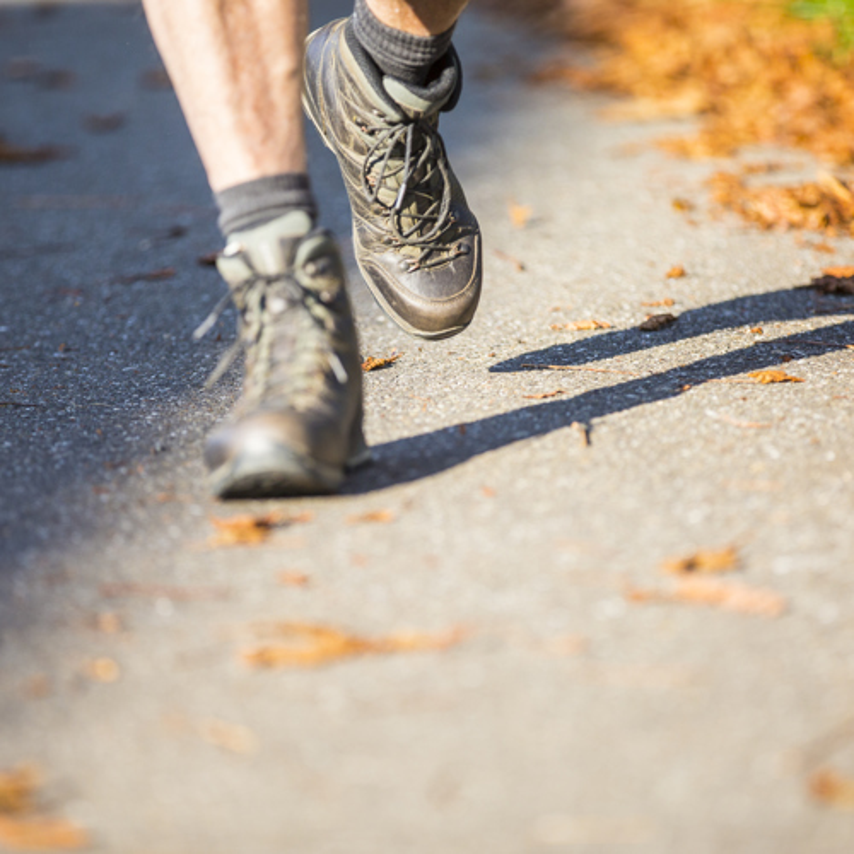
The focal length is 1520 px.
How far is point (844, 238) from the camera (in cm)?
171.5
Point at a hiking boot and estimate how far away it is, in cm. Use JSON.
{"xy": [398, 181], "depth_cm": 136.5}
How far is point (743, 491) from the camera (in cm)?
116.2
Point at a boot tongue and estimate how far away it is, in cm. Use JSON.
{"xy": [422, 93], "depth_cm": 133.5}
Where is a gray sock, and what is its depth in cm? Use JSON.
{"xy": [263, 200], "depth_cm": 116.6}
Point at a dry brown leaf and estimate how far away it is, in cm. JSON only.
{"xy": [339, 646], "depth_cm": 101.2}
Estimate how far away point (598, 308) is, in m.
1.549
